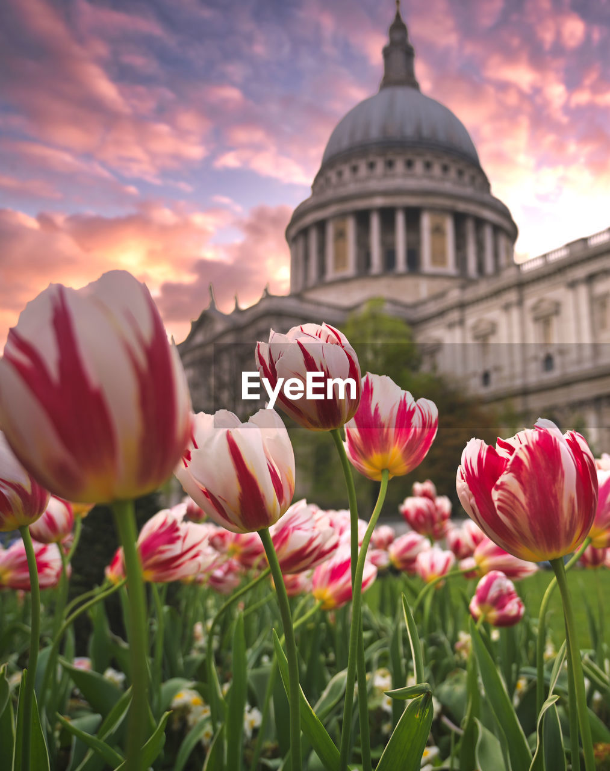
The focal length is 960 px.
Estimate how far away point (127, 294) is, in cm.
35.5
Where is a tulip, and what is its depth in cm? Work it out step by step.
Position in the image: (530, 491)
Opposite edges: (459, 467), (594, 512)
Span in pixels = √((594 − 459)² + (512 − 467)²) = 142 px
Actual span ≈ 6.8 cm
Depth = focal length × actual span ÷ span in pixels = 960 × 6.8 ÷ 142 = 46.0 cm
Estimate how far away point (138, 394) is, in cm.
35.3
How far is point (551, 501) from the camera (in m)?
0.453
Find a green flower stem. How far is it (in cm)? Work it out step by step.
Position in the image: (544, 629)
Opposite edges: (536, 712), (587, 538)
Span in pixels = √((587 − 536)² + (712 − 538)²) = 181 px
Actual span ≈ 10.8 cm
Depth = focal length × actual span ÷ span in pixels = 960 × 10.8 ÷ 181 = 57.3 cm
